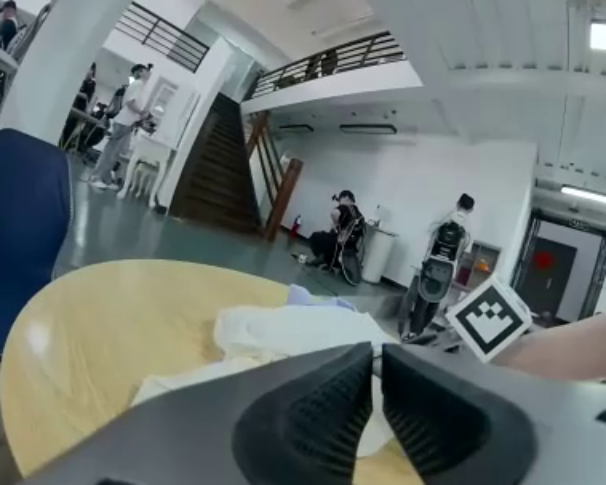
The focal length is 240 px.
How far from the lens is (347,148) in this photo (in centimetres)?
441.8

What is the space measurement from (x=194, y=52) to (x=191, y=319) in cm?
771.7

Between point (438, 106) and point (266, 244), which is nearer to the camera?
point (438, 106)

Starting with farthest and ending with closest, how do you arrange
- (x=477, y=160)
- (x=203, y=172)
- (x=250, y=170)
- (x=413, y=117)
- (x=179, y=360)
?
1. (x=250, y=170)
2. (x=203, y=172)
3. (x=413, y=117)
4. (x=477, y=160)
5. (x=179, y=360)

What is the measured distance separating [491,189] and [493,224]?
19.15 inches

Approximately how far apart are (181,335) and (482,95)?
3.148m

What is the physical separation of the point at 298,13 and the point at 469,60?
672.9 cm

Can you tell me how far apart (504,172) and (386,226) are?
6.202 feet

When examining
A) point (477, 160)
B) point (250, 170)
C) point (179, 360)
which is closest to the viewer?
point (179, 360)

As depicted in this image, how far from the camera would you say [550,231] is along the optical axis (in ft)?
13.632

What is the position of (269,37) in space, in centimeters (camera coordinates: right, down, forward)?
(-135.0, -585.1, 586.8)

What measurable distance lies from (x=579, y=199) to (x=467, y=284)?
269.6 cm

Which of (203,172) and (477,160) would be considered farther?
(203,172)

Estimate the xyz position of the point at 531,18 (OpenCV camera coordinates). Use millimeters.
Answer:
(1532, -1680, 795)

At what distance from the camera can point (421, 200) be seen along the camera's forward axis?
10.302 ft

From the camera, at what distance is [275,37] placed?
19.461 feet

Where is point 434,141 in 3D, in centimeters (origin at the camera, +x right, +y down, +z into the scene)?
(194.4, -156.7, 311.3)

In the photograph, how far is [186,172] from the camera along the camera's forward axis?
2.834 meters

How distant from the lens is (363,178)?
157.50 inches

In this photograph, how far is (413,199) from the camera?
3239 millimetres

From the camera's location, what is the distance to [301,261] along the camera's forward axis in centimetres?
311.2

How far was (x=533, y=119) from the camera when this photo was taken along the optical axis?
5.604 ft

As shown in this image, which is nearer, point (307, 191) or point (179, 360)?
point (179, 360)
